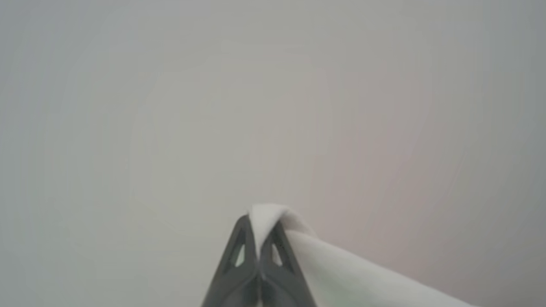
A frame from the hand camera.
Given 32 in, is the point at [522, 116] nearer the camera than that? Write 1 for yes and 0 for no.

1

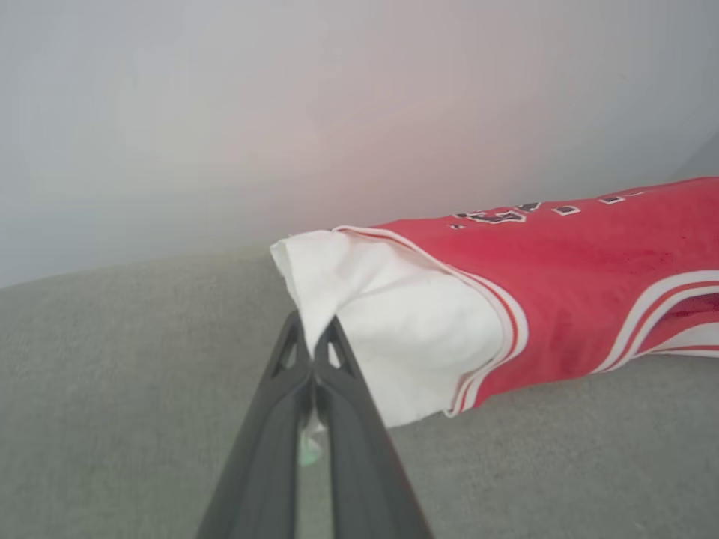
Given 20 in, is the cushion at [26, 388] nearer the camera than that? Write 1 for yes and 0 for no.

1

